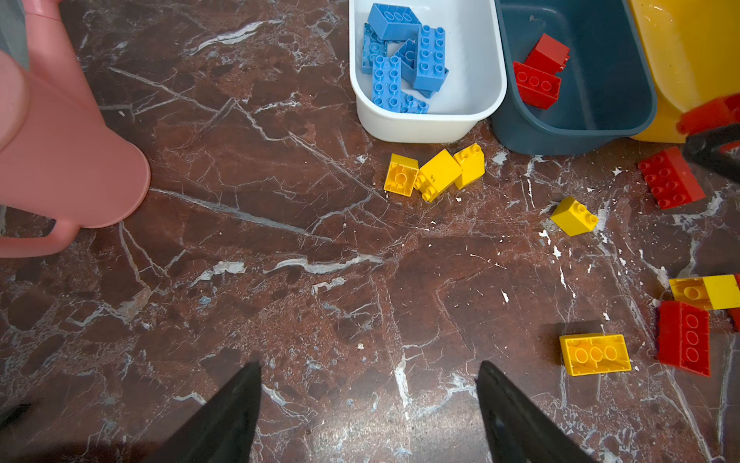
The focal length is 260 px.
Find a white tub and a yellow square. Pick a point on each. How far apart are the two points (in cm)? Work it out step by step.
White tub: pixel (468, 98), depth ≈ 32.2 cm
Yellow square: pixel (471, 159), depth ≈ 28.6 cm
Offset across the image ≈ 8.1 cm
Depth offset = 32.2 − 28.6 = 3.6 cm
Distance = √(offset across the image² + depth offset²) = √(8.1² + 3.6²) = 8.9 cm
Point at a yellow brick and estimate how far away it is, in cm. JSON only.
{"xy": [571, 216], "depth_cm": 28.6}
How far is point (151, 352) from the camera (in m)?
0.246
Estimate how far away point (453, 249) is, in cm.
29.2
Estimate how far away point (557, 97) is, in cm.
34.7
